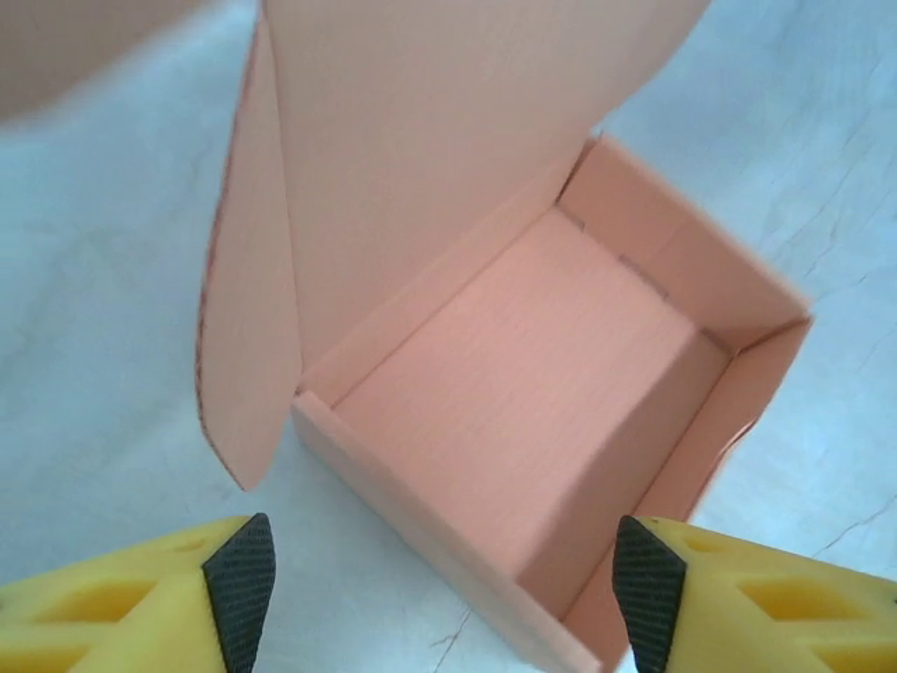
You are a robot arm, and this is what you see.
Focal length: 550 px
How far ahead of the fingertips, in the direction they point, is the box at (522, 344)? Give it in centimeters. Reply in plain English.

Depth-wise, along the approach, the box at (522, 344) lies in front of the fingers by 11.8 cm.

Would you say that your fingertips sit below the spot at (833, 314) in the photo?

Yes.

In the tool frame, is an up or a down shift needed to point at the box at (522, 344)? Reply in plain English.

In gripper coordinates, pointing straight at the box at (522, 344) requires the gripper to move down.

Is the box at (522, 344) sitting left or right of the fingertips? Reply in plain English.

Relative to the gripper, the box at (522, 344) is on the right.

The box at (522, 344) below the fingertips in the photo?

No.

